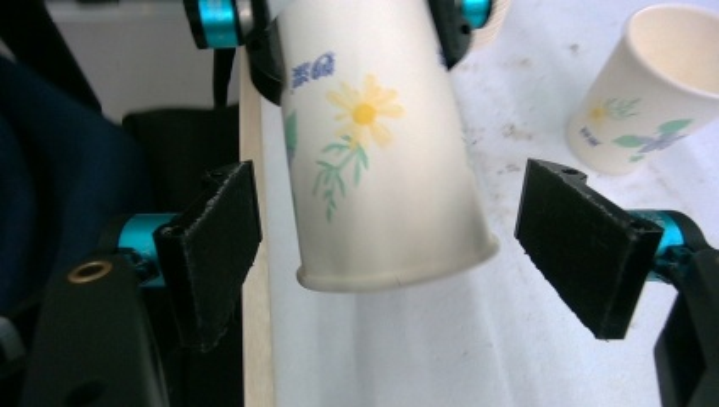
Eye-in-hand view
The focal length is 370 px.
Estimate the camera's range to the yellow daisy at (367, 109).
9.8 centimeters
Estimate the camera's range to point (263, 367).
18.3 centimeters
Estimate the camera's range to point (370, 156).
9.7 centimeters
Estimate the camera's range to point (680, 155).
25.6 centimeters
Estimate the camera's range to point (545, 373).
18.5 centimeters
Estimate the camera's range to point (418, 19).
10.9 centimeters
